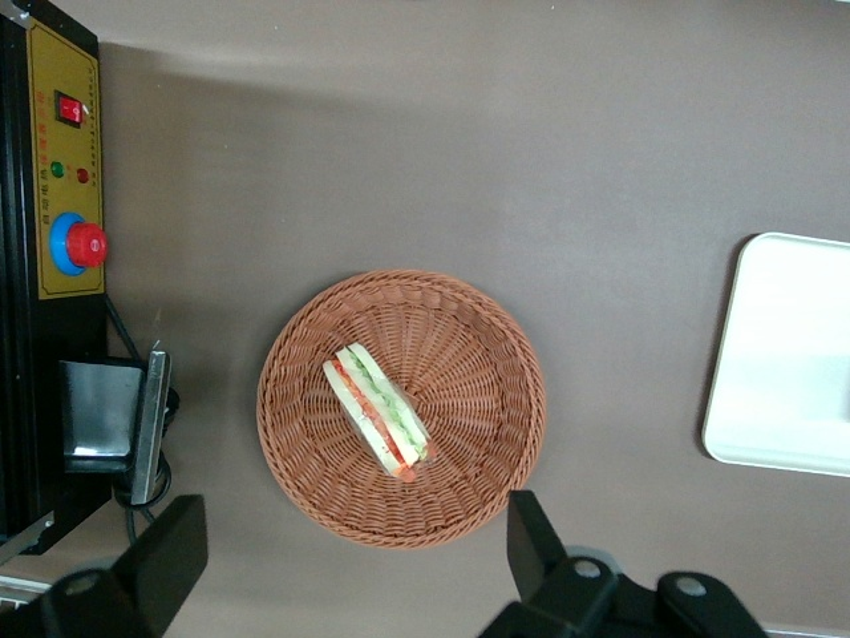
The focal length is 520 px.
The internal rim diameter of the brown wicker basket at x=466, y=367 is 272 mm.
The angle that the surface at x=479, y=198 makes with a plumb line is 90°.
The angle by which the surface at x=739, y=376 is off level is 1°.
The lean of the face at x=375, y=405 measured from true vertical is 40°.
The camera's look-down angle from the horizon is 83°.
